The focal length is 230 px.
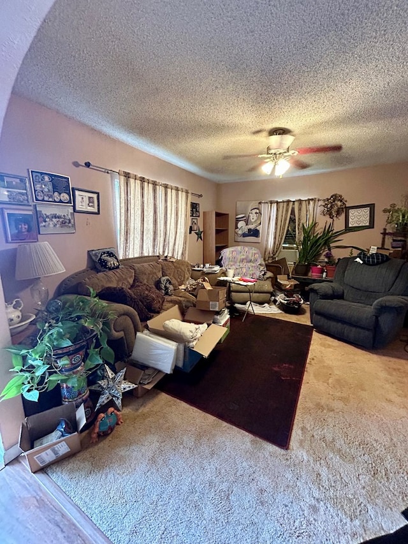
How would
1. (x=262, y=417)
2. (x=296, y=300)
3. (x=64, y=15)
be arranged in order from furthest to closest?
(x=296, y=300), (x=262, y=417), (x=64, y=15)

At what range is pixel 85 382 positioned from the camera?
1.55 meters

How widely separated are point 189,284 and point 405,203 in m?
3.76

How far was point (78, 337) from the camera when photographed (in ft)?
5.14

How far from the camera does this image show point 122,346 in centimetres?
198

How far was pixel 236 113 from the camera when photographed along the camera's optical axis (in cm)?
215

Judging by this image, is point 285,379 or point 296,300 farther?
point 296,300

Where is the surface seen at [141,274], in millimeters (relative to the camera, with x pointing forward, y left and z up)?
(3033, 821, -34)

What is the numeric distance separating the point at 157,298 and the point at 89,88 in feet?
6.49

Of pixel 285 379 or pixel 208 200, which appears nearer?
pixel 285 379

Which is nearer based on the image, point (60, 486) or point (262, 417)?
point (60, 486)

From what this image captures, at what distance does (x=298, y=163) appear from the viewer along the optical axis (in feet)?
12.3

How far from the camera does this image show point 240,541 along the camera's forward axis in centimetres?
103

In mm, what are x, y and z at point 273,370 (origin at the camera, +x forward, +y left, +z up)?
(2254, -679, -964)

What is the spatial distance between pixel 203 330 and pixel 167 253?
200 cm

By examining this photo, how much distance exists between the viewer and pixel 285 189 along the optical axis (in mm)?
4711

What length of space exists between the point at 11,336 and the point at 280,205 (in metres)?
4.65

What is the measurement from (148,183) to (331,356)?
322 cm

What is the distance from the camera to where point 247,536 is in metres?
1.04

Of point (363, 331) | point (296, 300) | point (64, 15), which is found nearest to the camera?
point (64, 15)

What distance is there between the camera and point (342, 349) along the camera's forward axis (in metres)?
2.64

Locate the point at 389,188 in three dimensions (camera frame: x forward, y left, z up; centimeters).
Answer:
(382, -309, 139)

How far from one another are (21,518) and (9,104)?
2.75m
